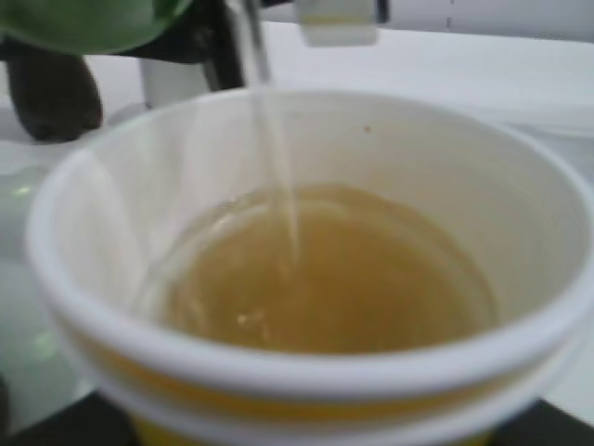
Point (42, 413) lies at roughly 159mm from the camera.
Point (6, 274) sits 217mm from the camera.
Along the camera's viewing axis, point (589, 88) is 417mm out.
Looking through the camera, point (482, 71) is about 458mm away.
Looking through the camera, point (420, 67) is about 467mm away.
